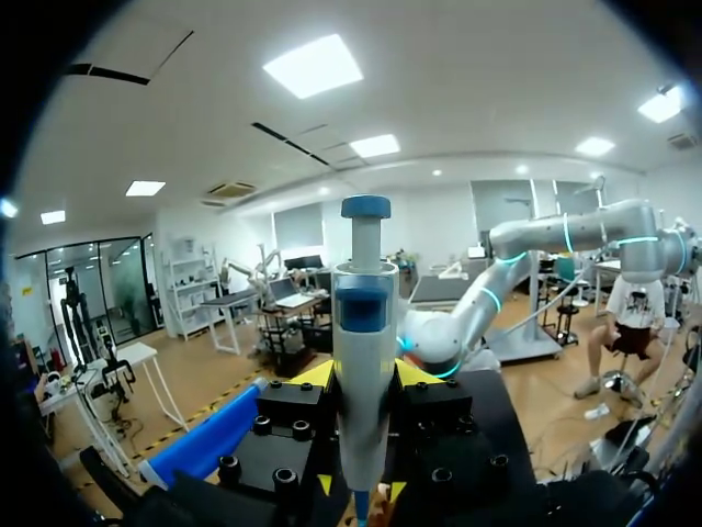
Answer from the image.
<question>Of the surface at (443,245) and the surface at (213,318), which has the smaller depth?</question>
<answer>The surface at (213,318).</answer>
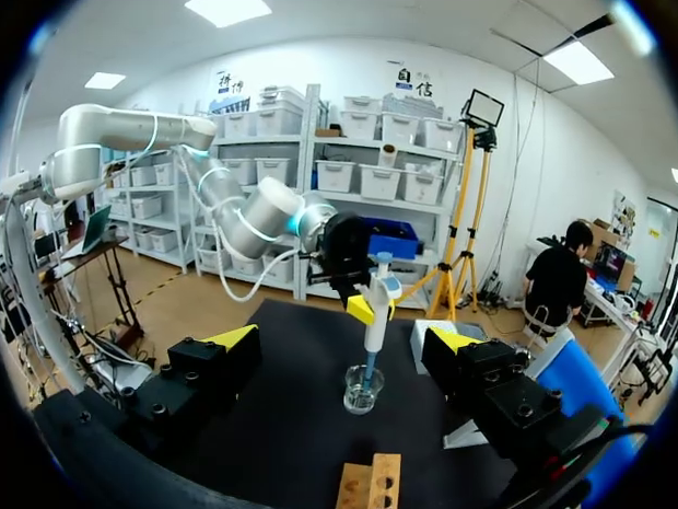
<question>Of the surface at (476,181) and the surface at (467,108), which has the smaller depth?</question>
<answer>The surface at (467,108).</answer>
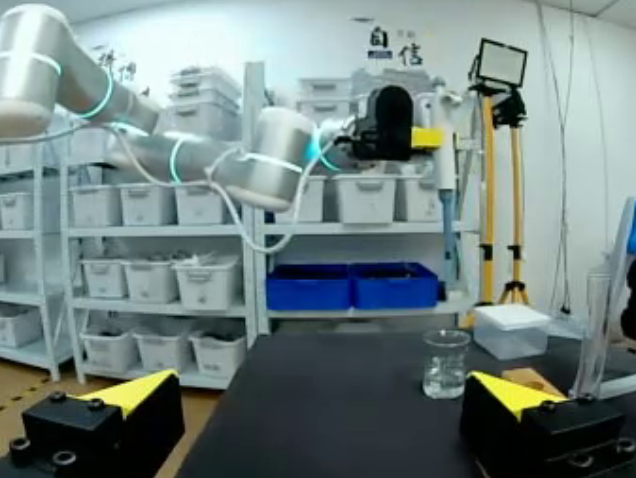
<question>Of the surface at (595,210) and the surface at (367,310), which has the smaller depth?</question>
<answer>The surface at (367,310).</answer>
